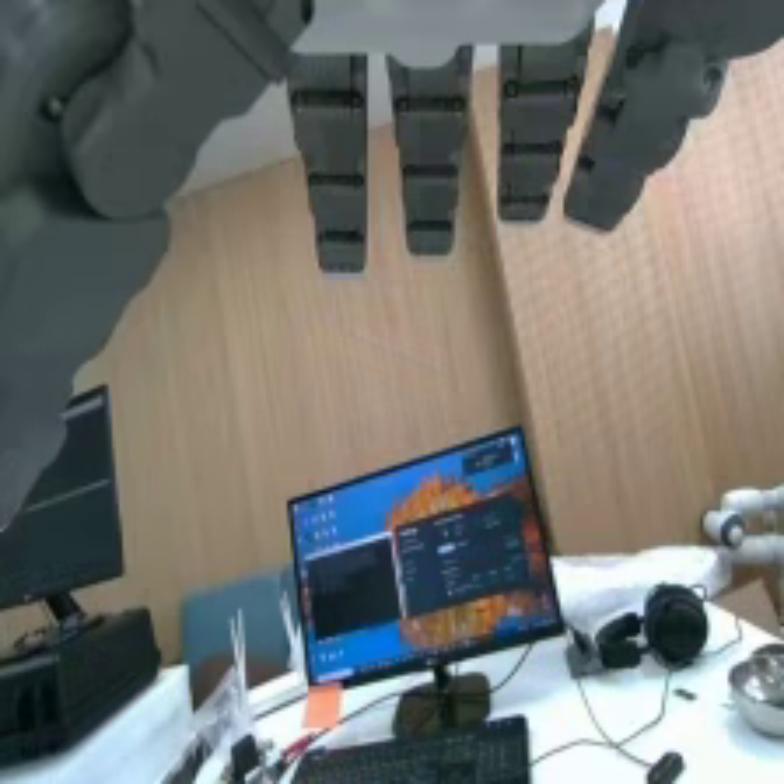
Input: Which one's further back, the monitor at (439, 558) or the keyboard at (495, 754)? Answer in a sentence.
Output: From the camera's viewpoint, the farther of the monitor at (439, 558) and the keyboard at (495, 754) is the monitor.
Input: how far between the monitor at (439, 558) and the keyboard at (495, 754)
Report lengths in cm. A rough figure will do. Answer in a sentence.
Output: In the real scene, the monitor at (439, 558) and the keyboard at (495, 754) are separated by 30 centimetres, point to point.
